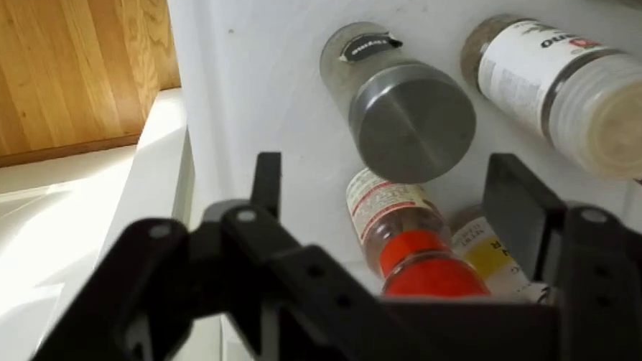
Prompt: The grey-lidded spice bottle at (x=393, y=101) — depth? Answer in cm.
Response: 19cm

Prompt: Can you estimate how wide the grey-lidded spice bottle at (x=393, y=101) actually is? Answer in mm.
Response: 40mm

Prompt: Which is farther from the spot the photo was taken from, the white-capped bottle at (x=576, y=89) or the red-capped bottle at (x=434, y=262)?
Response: the red-capped bottle

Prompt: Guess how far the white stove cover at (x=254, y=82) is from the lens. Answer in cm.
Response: 28cm

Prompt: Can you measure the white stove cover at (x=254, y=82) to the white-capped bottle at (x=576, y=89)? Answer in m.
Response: 0.15m

